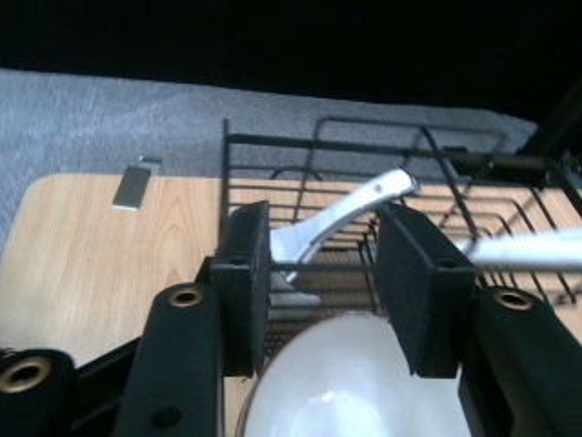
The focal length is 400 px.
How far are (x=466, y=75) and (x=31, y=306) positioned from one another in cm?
130.2

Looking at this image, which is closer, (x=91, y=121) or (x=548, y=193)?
(x=548, y=193)

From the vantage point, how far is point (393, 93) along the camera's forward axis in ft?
4.146

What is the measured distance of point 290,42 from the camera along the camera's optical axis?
109.5cm

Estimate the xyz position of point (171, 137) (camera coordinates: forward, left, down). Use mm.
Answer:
(1244, 378, -256)

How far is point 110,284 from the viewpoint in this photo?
279 mm

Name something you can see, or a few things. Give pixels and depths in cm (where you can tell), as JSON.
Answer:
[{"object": "pale spoon", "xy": [346, 213], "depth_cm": 23.0}, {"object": "basket", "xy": [462, 168]}, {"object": "small bowl", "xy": [337, 383], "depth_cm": 18.0}]

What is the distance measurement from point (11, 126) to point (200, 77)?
1.951 ft

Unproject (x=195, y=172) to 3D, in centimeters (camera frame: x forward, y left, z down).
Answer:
(116.9, 28.4, -13.8)

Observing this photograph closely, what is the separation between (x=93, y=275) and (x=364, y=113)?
1.195m

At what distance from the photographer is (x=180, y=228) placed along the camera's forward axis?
0.321 m

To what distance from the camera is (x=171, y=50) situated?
108.8 cm

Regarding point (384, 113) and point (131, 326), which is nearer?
point (131, 326)

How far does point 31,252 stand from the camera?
11.15 inches

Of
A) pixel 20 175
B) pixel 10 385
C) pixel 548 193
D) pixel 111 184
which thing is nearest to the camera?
pixel 10 385

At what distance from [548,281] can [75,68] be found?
1235 millimetres

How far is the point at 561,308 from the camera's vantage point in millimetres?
341

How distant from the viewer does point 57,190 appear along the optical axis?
0.321 m
